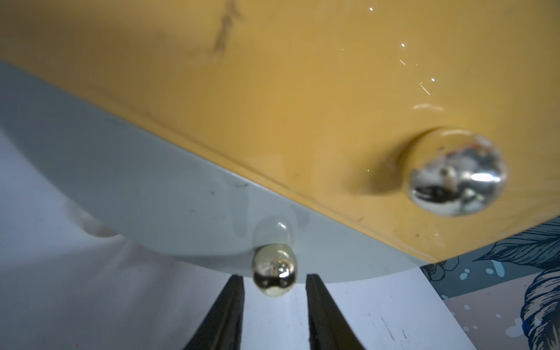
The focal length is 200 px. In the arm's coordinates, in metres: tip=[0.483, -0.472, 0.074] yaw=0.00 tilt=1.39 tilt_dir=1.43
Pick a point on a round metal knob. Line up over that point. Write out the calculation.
Round metal knob: at (275, 264)
Where the gripper would land: (276, 281)
Offset right in the image ≈ -0.009 m
Offset up in the image ≈ 0.001 m
Image right, in the arm's axes = (cos(yaw), sin(yaw)) = (cos(0.00), sin(0.00)) = (1.000, 0.000)
Image up, in the arm's axes = (-sin(yaw), cos(yaw)) = (0.000, 1.000)
Move = offset right · image right + offset up · image up = -0.009 · (1.000, 0.000) + 0.001 · (0.000, 1.000) = (-0.009, 0.001) m
Target = tip + move = (0.483, -0.472) + (-0.009, 0.001) = (0.474, -0.471) m
Distance to move = √((-0.009)² + 0.001²) = 0.009 m
Lined up already (within 0.02 m)? 0.009 < 0.02, so yes
